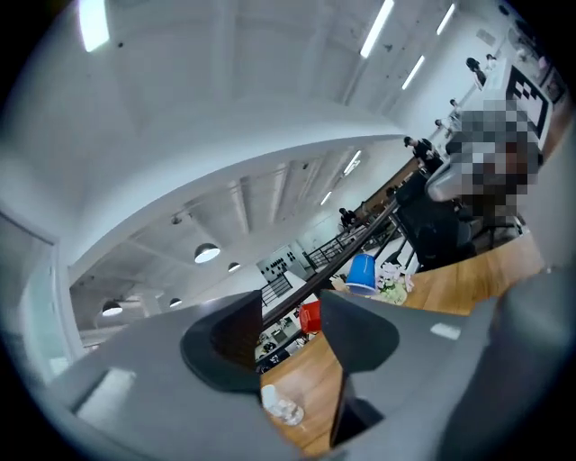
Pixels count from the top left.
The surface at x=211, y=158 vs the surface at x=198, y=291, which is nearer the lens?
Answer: surface at x=211, y=158
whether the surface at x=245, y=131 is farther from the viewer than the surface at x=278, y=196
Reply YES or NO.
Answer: NO.
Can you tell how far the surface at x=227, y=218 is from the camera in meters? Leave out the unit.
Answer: 4.42
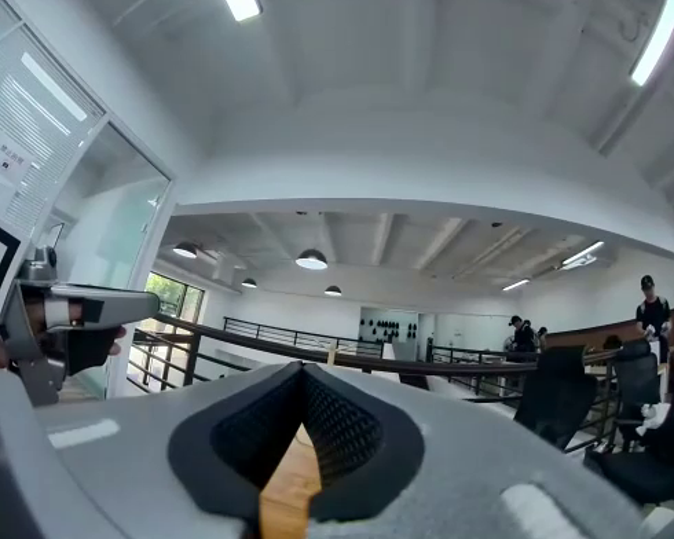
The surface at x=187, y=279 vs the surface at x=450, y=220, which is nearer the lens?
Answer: surface at x=450, y=220
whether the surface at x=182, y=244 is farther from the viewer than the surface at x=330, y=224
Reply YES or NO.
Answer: NO.
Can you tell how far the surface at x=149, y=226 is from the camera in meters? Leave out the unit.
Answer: 1.45
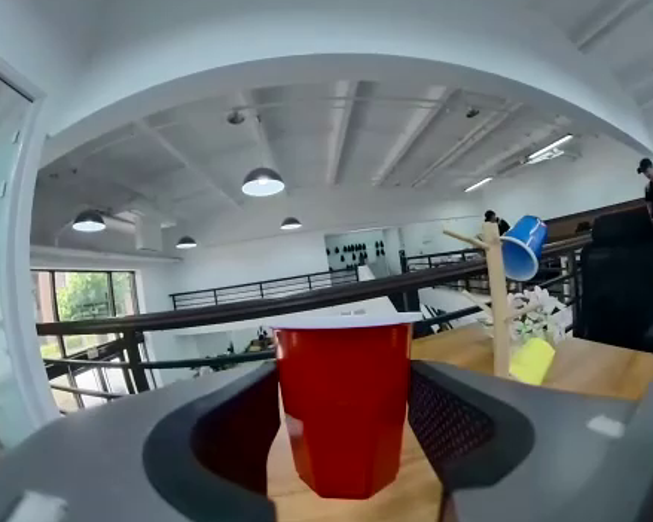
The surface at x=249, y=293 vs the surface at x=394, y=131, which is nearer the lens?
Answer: surface at x=394, y=131
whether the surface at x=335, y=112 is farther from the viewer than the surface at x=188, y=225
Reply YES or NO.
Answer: NO.
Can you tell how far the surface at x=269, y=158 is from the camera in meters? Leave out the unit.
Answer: 4.14
